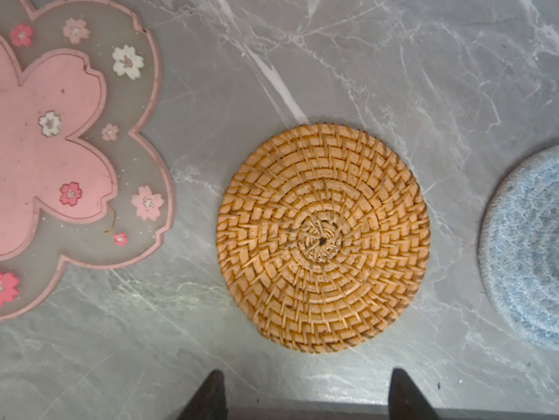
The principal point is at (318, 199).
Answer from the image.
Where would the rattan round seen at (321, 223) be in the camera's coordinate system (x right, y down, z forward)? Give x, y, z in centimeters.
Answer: (0.6, 1.2, 16.9)
